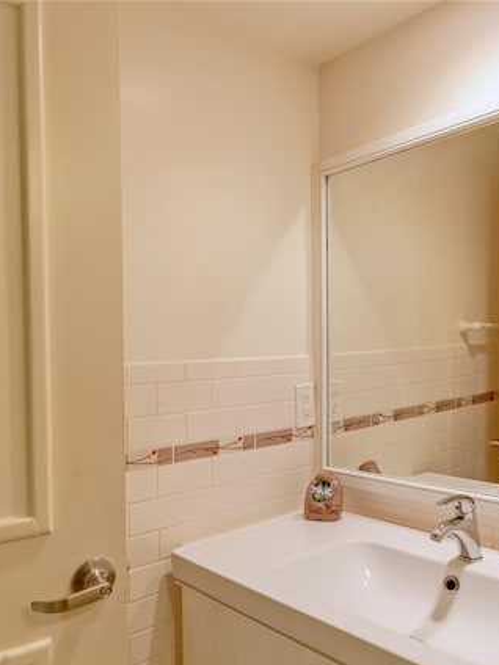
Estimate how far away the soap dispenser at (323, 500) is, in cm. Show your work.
Opposite edges: (323, 472), (323, 521)
Physical span ≈ 14.0 cm
Apparent span = 521 - 472 = 49 px
Focal length ≈ 540 px
Distance from the camera = focal length × physical span / apparent span = 540 × 14.0 / 49 = 154.3 cm
